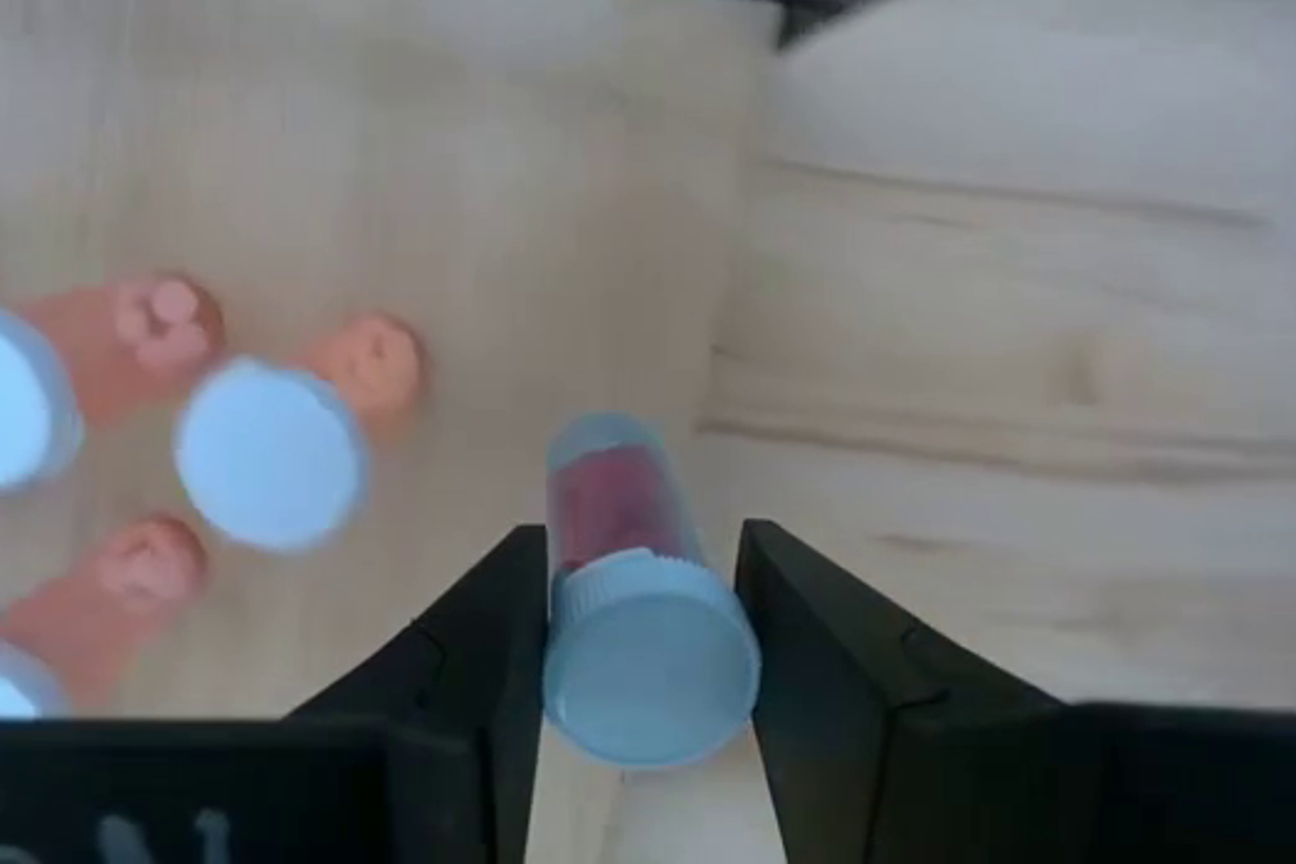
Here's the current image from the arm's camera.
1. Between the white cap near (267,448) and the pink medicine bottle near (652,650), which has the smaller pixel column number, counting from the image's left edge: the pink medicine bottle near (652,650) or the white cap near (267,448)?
The white cap
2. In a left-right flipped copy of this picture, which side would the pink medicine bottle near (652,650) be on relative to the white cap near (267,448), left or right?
Left
